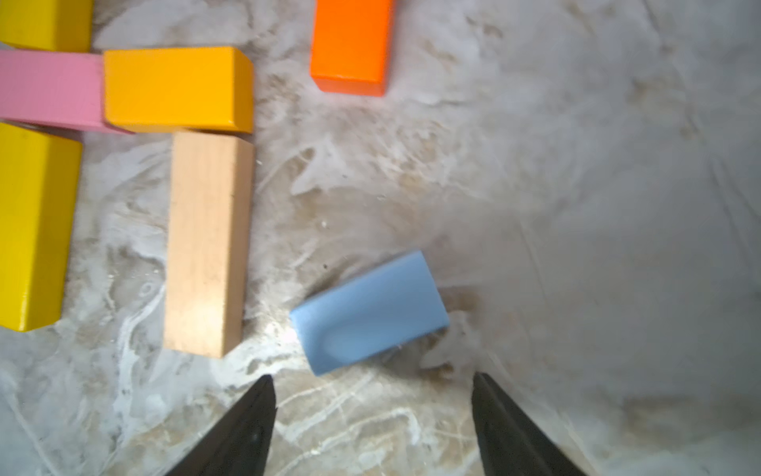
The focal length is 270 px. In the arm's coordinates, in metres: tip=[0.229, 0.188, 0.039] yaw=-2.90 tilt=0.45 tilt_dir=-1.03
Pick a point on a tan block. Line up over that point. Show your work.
Tan block: pixel (207, 243)
Where the gripper would land: (385, 353)
Offset right in the picture ≈ -0.074 m
Offset up in the picture ≈ 0.046 m
Picture right, in the arm's axes = (cos(yaw), sin(yaw)) = (cos(-2.90), sin(-2.90)) = (-0.971, -0.239)
Picture up, in the arm's axes = (-sin(yaw), cos(yaw)) = (0.239, -0.971)
Move = offset right × picture right + offset up × picture up = -0.074 × (-0.971, -0.239) + 0.046 × (0.239, -0.971) = (0.083, -0.027) m
Target = tip + move = (0.229, 0.188) + (0.083, -0.027) = (0.312, 0.161) m
Length of the move = √(0.083² + (-0.027)²) = 0.087 m
Lined up already (within 0.02 m)? 0.087 ≥ 0.02, so no
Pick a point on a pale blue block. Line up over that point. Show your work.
Pale blue block: pixel (369, 307)
Where the gripper would land: (385, 353)
Offset right in the picture ≈ -0.005 m
Offset up in the picture ≈ 0.023 m
Picture right, in the arm's axes = (cos(yaw), sin(yaw)) = (cos(-2.90), sin(-2.90)) = (-0.971, -0.239)
Picture up, in the arm's axes = (-sin(yaw), cos(yaw)) = (0.239, -0.971)
Move = offset right × picture right + offset up × picture up = -0.005 × (-0.971, -0.239) + 0.023 × (0.239, -0.971) = (0.010, -0.021) m
Target = tip + move = (0.229, 0.188) + (0.010, -0.021) = (0.239, 0.167) m
Length of the move = √(0.010² + (-0.021)²) = 0.023 m
Lined up already (within 0.02 m)? 0.023 ≥ 0.02, so no
